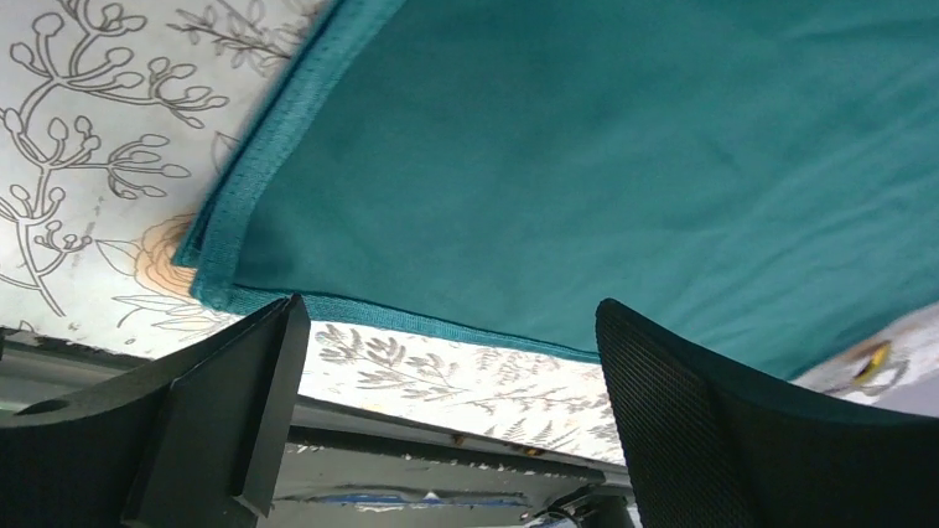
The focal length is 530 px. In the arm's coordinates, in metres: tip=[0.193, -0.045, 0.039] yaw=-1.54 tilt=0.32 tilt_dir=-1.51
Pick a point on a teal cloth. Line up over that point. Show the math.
Teal cloth: pixel (648, 119)
Where the gripper would land: (421, 231)
Offset right in the picture ≈ 0.070 m
Offset up in the picture ≈ 0.029 m
Picture right, in the arm's axes = (cos(yaw), sin(yaw)) = (cos(-1.54), sin(-1.54)) = (0.031, -1.000)
Picture up, in the arm's axes = (-sin(yaw), cos(yaw)) = (1.000, 0.031)
Move = offset right × picture right + offset up × picture up = 0.070 × (0.031, -1.000) + 0.029 × (1.000, 0.031) = (0.031, -0.069) m
Goal = tip + move = (0.193, -0.045) + (0.031, -0.069) = (0.224, -0.114) m
Length of the move = √(0.031² + (-0.069)²) = 0.076 m
Lined up already (within 0.02 m)? 0.076 ≥ 0.02, so no
